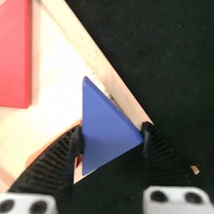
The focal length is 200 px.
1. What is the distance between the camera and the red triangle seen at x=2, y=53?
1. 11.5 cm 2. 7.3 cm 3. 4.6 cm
1. 11.5 cm
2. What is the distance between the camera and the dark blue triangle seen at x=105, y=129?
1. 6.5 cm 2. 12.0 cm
2. 12.0 cm
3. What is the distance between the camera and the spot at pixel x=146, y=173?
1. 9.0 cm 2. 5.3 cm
1. 9.0 cm
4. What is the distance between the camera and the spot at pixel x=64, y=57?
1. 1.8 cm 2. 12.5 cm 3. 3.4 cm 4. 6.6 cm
2. 12.5 cm
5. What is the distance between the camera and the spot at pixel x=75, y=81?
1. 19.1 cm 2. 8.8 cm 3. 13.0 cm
3. 13.0 cm
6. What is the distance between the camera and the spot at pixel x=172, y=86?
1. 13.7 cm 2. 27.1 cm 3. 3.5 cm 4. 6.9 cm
1. 13.7 cm
